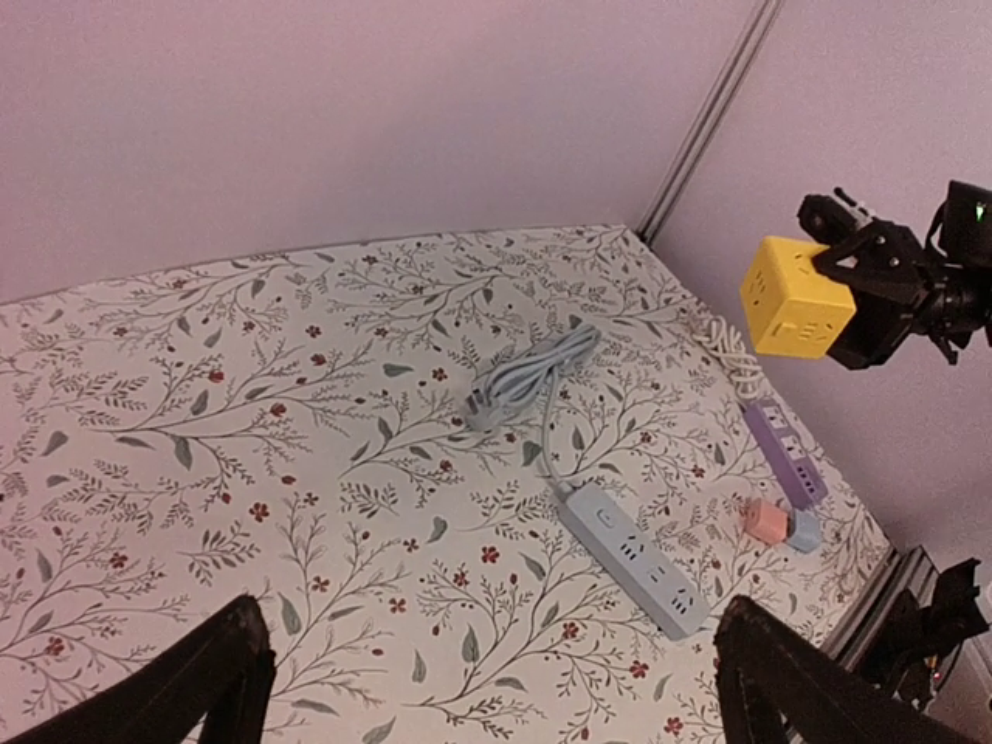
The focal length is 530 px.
Expressed in the hand's own frame, the displacement to the yellow plug at column 795, row 296 is 18.9 centimetres right, 0.3 centimetres up and 22.0 centimetres forward.
The lateral offset of the strip at column 631, row 554 from the gripper fingertips is 12.5 centimetres right.
The along-axis distance from the fingertips to the strip at column 631, row 554 works out to 26.9 centimetres.
